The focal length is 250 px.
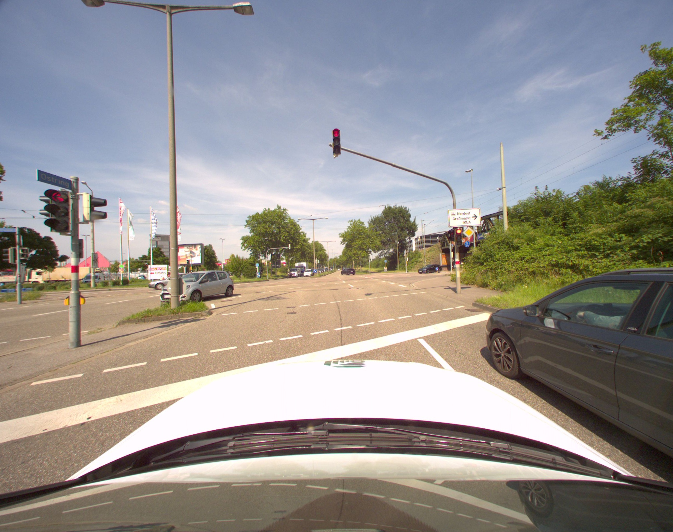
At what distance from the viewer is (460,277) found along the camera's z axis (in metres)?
17.7

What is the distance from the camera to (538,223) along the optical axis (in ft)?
62.1

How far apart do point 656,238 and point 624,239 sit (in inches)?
72.1

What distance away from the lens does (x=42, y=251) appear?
117 feet

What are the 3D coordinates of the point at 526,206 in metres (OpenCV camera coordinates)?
(16.20, -4.99, 22.02)

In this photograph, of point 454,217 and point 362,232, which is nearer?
point 454,217

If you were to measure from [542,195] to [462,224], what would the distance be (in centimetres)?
1297

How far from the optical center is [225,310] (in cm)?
914

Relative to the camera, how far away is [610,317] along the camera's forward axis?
216 cm

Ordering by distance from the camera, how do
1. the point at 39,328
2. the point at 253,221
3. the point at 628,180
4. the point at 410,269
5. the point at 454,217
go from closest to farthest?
the point at 39,328 → the point at 454,217 → the point at 628,180 → the point at 253,221 → the point at 410,269

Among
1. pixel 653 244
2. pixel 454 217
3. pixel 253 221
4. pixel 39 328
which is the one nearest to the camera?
pixel 39 328

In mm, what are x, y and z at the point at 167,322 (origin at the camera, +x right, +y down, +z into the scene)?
(-5085, 1672, 7362)

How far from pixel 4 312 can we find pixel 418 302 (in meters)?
18.4

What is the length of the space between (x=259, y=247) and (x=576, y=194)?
136 feet

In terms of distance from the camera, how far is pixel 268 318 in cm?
757

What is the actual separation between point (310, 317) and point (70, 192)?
5.91 m

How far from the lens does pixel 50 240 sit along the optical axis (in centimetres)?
3731

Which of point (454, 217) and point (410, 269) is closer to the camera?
point (454, 217)

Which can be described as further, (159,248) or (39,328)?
(159,248)

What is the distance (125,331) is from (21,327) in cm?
476

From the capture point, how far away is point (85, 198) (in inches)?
206

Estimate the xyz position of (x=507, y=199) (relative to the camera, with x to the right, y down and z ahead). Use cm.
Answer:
(1210, -466, 1827)

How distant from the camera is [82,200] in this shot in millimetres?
5271
